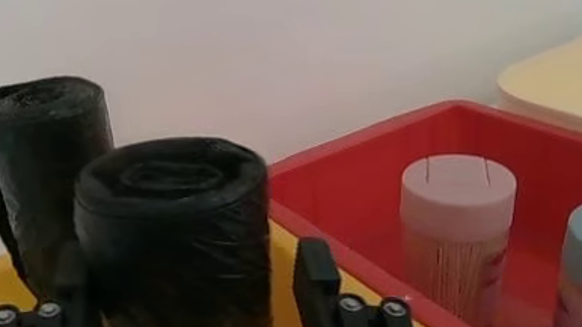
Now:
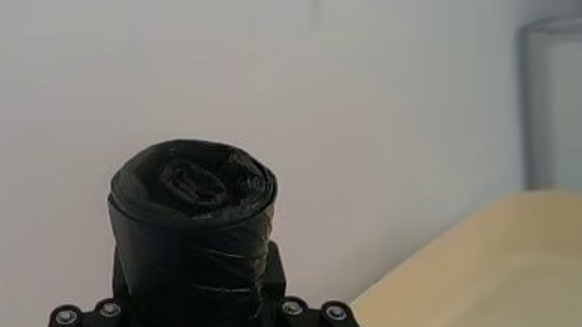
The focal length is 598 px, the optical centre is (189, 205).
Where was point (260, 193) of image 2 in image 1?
moved
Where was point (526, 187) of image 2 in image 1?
out of view
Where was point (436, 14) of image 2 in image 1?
out of view
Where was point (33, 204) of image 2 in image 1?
out of view
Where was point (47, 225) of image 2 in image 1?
out of view
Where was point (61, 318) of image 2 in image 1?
on the gripper
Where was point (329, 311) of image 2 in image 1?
on the gripper
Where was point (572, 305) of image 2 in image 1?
out of view
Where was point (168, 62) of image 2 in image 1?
out of view
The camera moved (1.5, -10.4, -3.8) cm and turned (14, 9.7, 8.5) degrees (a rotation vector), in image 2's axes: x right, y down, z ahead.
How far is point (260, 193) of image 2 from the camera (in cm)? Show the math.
Match in image 1: it moved, so can't triangulate
Depth ≈ 14.3 cm
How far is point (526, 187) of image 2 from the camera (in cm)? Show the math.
Match in image 1: out of view, so can't triangulate
Depth ≈ 87.3 cm
